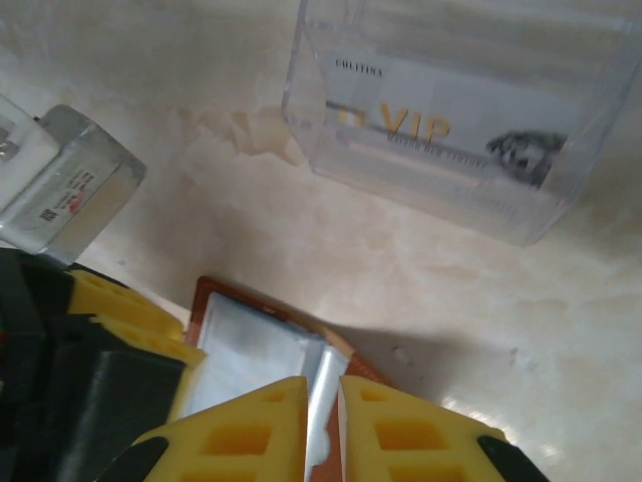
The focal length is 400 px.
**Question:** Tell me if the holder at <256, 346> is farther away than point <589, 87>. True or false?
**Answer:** True.

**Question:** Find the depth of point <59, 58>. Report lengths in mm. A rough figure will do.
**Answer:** 249 millimetres.

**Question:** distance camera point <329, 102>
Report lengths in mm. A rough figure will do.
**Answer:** 157 millimetres.

